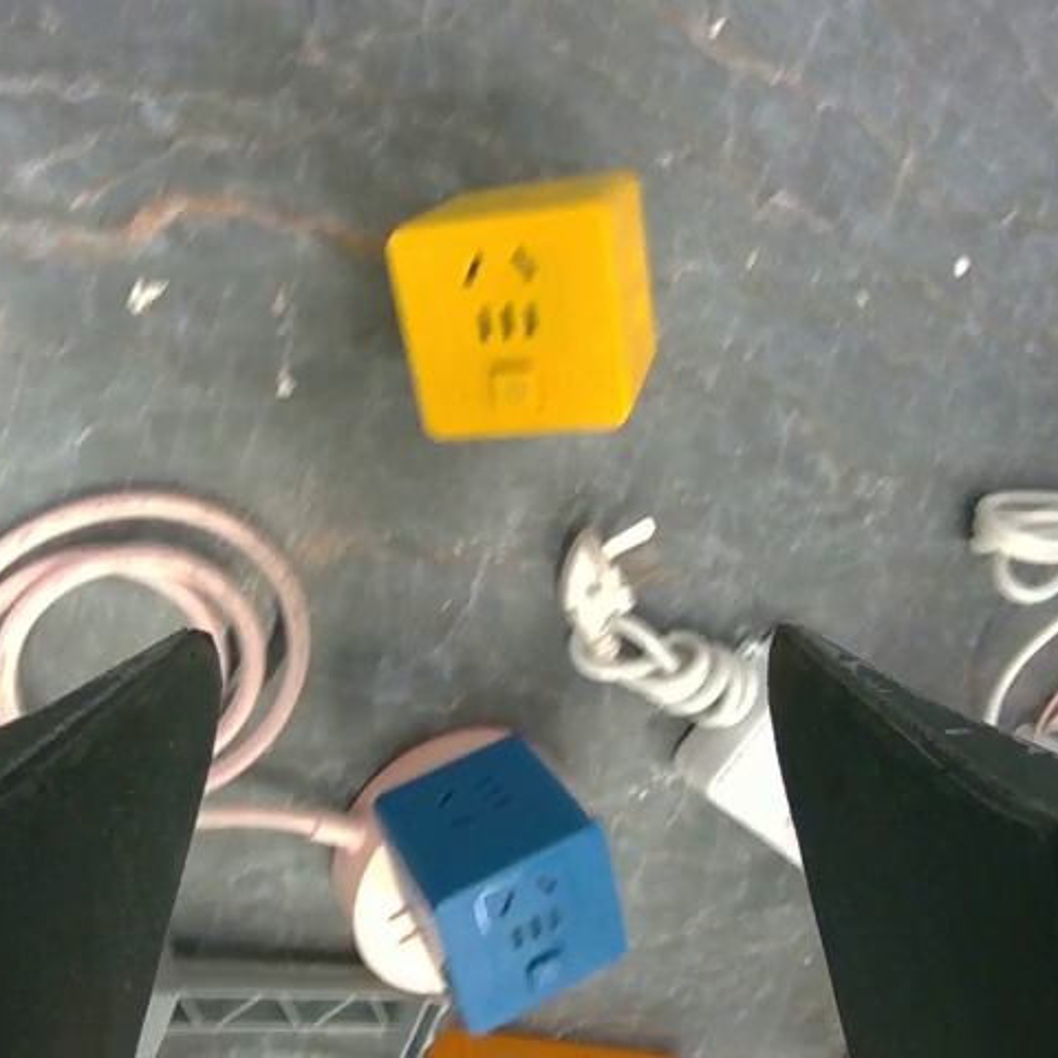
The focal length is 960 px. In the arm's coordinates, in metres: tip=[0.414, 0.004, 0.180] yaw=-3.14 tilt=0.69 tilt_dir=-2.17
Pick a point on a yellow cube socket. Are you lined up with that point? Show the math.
Yellow cube socket: pixel (523, 258)
Where the gripper would land if it went straight down: (260, 432)
Offset right in the picture: about 0.056 m
Offset up in the picture: about 0.053 m
Picture right, in the arm's axes = (cos(yaw), sin(yaw)) = (cos(-3.14), sin(-3.14)) = (-1.000, -0.002)
Picture up, in the arm's axes = (-sin(yaw), cos(yaw)) = (0.002, -1.000)
Move = offset right * picture right + offset up * picture up = 0.056 * (-1.000, -0.002) + 0.053 * (0.002, -1.000) = (-0.056, -0.053) m
New position = tip + move = (0.414, 0.004) + (-0.056, -0.053) = (0.358, -0.049) m
Length of the move = sqrt((-0.056)^2 + (-0.053)^2) = 0.077 m
Lined up (within 0.02 m)? 0.077 >= 0.02, so no
